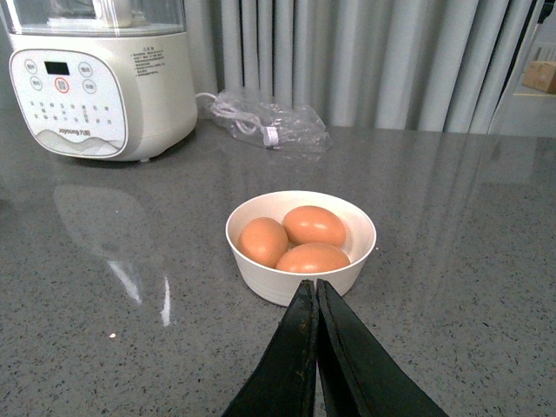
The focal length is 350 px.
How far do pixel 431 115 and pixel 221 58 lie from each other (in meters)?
0.41

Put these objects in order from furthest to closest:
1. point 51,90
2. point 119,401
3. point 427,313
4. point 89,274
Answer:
point 51,90
point 89,274
point 427,313
point 119,401

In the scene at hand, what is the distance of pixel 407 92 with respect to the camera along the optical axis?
0.63 metres

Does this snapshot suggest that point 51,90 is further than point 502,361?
Yes

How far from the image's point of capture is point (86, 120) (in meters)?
0.43

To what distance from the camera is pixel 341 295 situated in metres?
0.27

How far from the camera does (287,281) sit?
23.1cm

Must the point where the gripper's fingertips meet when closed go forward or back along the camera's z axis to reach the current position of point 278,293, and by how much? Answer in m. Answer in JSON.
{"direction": "forward", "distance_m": 0.144}

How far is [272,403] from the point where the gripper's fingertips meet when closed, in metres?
0.04

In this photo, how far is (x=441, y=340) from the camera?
0.24 metres

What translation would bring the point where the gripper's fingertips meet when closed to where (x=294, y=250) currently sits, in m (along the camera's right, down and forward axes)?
(0.003, 0.005, 0.154)

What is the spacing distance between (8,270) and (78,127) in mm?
213

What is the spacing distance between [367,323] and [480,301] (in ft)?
0.32

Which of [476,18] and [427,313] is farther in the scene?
[476,18]

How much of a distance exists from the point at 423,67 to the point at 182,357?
63.0 centimetres

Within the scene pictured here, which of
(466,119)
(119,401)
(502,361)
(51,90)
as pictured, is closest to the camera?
(119,401)

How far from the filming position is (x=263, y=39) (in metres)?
0.60

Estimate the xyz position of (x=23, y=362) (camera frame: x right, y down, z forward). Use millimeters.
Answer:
(-161, 95, 216)

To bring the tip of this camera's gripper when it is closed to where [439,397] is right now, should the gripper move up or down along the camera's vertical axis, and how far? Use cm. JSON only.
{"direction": "down", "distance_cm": 8.6}

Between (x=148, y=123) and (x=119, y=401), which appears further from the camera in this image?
(x=148, y=123)

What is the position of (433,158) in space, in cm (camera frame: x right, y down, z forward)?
(24.1, -8.4, 53.4)

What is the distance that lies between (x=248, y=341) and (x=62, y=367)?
11.6 centimetres

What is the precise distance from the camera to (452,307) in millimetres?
263

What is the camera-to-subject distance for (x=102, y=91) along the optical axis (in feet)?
1.33

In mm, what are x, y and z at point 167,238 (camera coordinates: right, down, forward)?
(-108, 25, 335)

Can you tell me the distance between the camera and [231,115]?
604 mm

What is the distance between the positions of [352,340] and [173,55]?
0.48m
